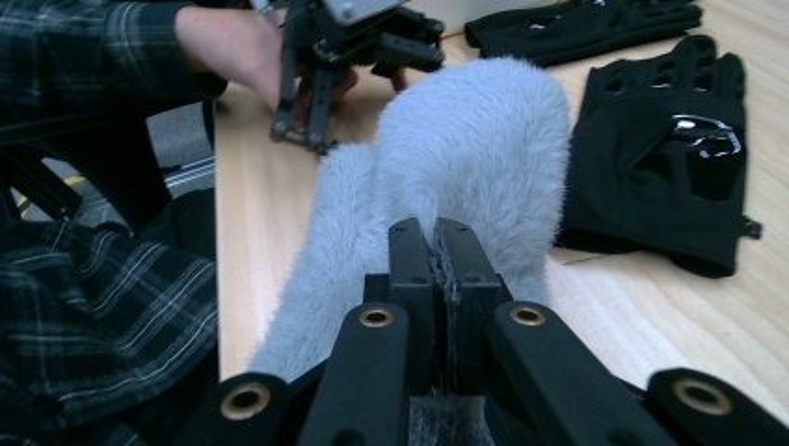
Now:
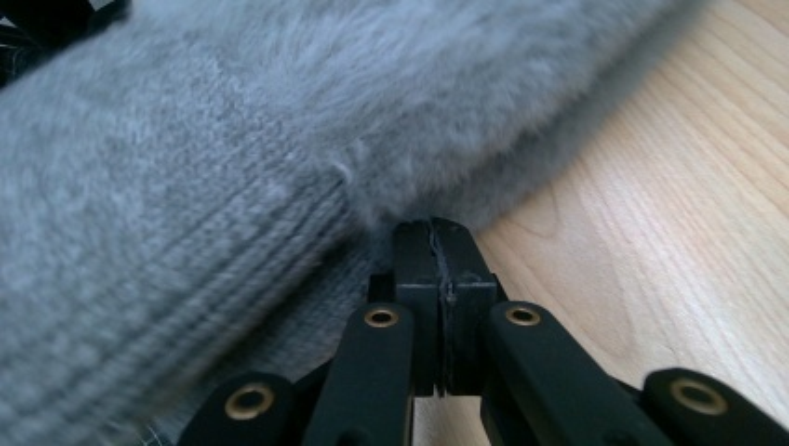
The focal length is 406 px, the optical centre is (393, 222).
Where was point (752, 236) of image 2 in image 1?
out of view
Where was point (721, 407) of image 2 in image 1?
on the gripper
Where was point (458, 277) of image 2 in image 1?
on the gripper
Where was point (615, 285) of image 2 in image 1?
out of view
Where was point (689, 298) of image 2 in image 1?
out of view
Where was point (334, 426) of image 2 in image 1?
on the gripper
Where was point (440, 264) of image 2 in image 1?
on the gripper
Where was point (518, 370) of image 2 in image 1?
on the gripper
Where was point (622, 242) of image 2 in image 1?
out of view
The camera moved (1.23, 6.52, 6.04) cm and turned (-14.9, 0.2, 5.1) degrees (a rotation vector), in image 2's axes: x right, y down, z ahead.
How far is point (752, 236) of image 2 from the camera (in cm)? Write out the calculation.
Same point in image 1: out of view, so can't triangulate
Depth by eye ≈ 10.7 cm
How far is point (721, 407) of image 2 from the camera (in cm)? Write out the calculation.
Same point in image 1: it moves with the camera, so can't triangulate
Depth by eye ≈ 5.2 cm
